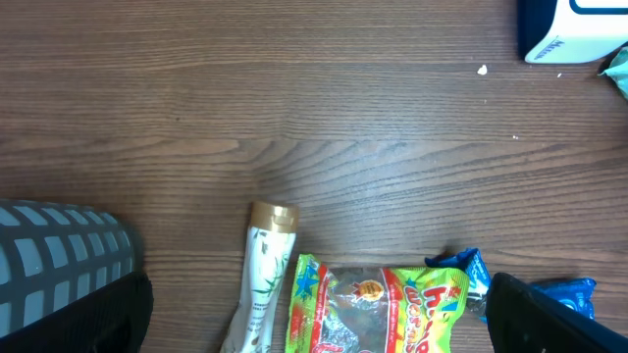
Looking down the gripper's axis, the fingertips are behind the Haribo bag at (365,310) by 14.8 cm.
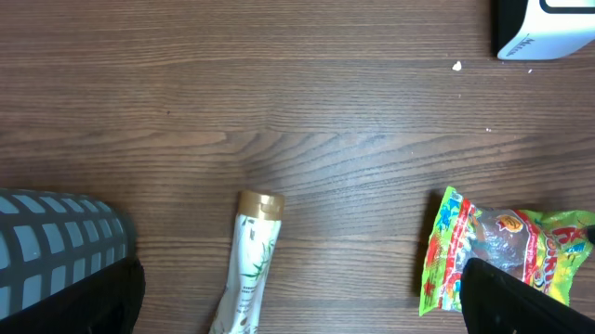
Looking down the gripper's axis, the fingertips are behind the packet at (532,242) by 17.5 cm.
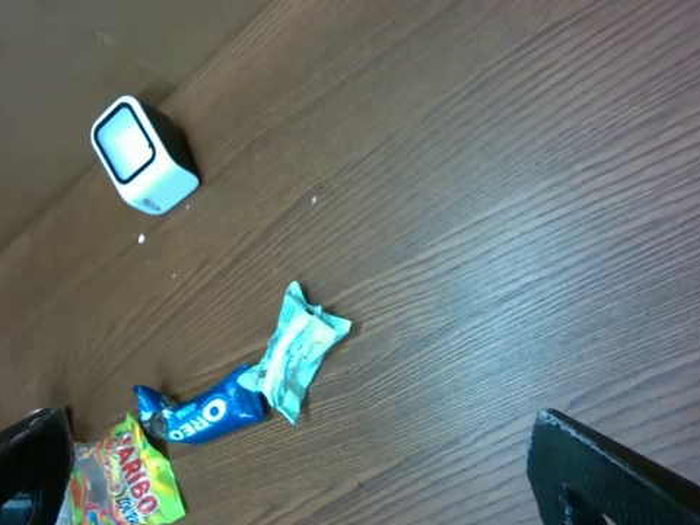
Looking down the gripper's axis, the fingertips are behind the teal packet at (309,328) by 31.1 cm.
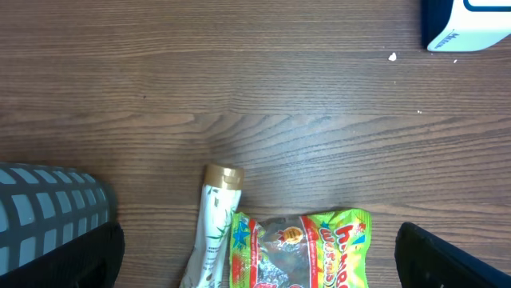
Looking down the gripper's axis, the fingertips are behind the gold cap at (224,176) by 18.5 cm.
